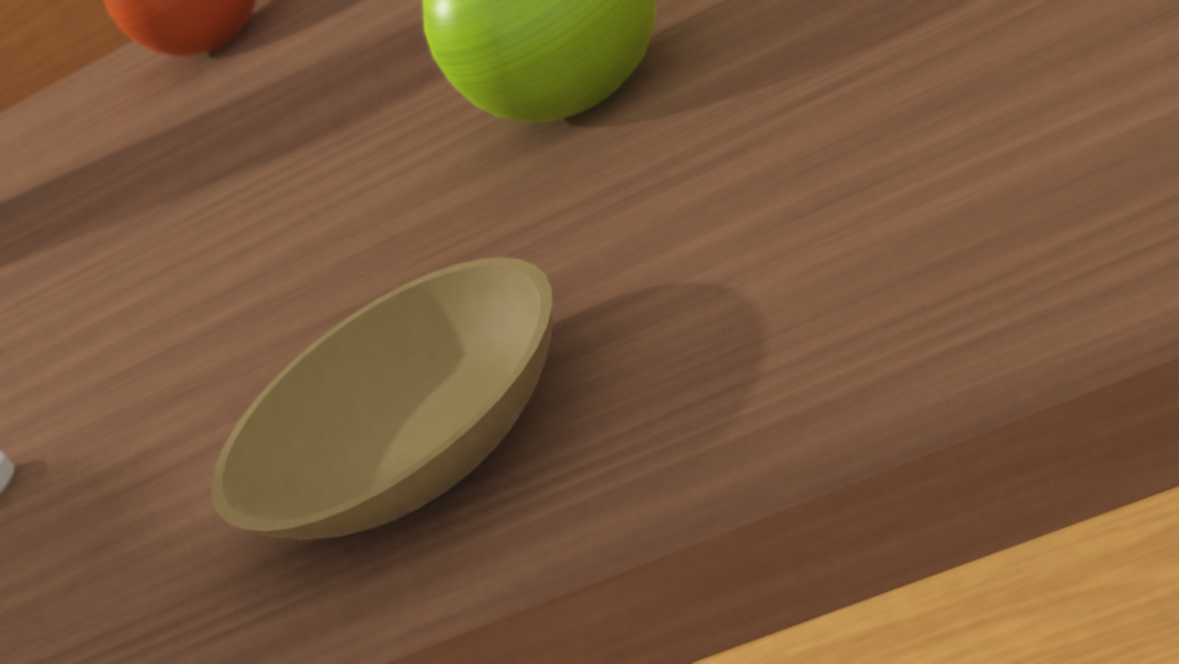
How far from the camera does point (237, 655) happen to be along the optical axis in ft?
1.39

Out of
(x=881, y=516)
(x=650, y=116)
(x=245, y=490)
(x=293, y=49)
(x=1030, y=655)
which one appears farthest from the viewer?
(x=1030, y=655)

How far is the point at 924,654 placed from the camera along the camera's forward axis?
1.28 metres

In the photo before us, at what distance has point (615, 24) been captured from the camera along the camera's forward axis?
1.760 ft

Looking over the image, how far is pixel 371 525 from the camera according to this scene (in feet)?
1.37

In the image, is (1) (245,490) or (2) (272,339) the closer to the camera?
(1) (245,490)

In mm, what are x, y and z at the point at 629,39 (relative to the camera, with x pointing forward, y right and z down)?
(543, 11, -81)

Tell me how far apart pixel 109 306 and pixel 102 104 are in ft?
0.81

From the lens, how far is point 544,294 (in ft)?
1.43

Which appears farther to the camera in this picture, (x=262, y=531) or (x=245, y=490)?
(x=245, y=490)

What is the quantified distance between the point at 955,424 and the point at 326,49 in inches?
17.81

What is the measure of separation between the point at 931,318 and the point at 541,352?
86 millimetres

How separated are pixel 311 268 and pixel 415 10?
0.18 meters

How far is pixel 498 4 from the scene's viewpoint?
52.9 centimetres

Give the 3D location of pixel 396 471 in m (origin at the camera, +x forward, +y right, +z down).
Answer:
(0.444, -0.044, 0.032)

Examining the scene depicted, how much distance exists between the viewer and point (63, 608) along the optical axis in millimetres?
487

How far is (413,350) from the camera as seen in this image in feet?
1.57

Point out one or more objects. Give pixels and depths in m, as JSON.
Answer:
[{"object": "bowl", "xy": [389, 404], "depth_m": 0.472}]
